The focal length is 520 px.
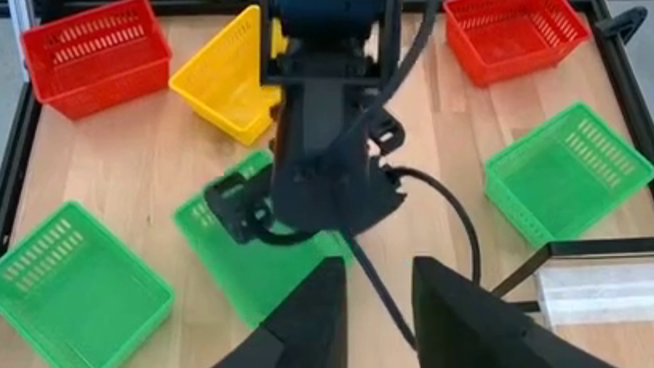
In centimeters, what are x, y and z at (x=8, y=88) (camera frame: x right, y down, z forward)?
(-106.4, -31.8, 170.4)

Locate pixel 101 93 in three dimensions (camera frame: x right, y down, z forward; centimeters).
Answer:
(-26.6, -10.6, 60.5)

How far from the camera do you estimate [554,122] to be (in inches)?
22.85

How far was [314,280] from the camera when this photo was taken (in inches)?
3.59

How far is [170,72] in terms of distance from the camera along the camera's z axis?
2.163 feet

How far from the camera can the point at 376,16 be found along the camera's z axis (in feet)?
1.033

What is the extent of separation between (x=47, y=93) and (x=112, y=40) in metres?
0.113

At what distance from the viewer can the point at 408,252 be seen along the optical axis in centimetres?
55.6

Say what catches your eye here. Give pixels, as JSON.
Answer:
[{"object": "green basket", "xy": [242, 253]}]

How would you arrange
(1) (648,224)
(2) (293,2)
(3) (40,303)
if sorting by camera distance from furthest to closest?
1. (1) (648,224)
2. (3) (40,303)
3. (2) (293,2)

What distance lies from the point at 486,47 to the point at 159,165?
44.9cm

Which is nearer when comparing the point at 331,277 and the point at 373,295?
the point at 331,277

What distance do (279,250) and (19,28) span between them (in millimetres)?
419

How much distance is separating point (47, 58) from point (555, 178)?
627mm

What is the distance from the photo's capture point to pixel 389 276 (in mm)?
543

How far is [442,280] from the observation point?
0.090 m

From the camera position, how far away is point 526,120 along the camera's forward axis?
0.641 meters

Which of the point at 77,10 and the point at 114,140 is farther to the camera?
the point at 77,10
